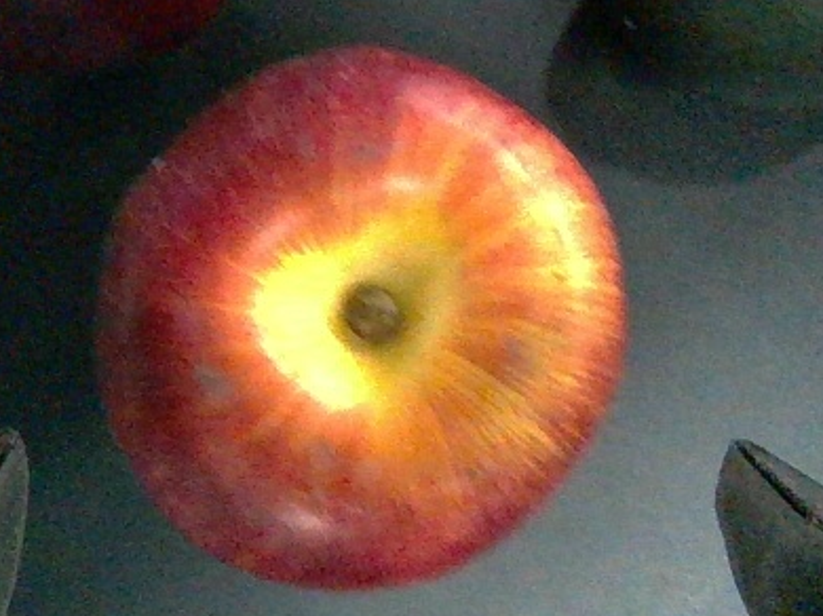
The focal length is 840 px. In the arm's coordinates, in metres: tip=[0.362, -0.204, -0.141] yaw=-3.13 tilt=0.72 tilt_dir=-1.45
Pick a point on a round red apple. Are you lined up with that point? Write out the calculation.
Round red apple: pixel (364, 317)
Where the gripper would land if lowered vertically: (368, 466)
Offset right in the picture ≈ -0.001 m
Offset up in the picture ≈ 0.019 m
Picture right, in the arm's axes = (cos(yaw), sin(yaw)) = (cos(-3.13), sin(-3.13)) = (-1.000, -0.012)
Picture up, in the arm's axes = (-sin(yaw), cos(yaw)) = (0.012, -1.000)
Move = offset right × picture right + offset up × picture up = -0.001 × (-1.000, -0.012) + 0.019 × (0.012, -1.000) = (0.001, -0.019) m
Target = tip + move = (0.362, -0.204) + (0.001, -0.019) = (0.363, -0.223) m
Distance to move = √(0.001² + (-0.019)²) = 0.019 m
Lined up (within 0.02 m)? 0.019 < 0.02, so yes
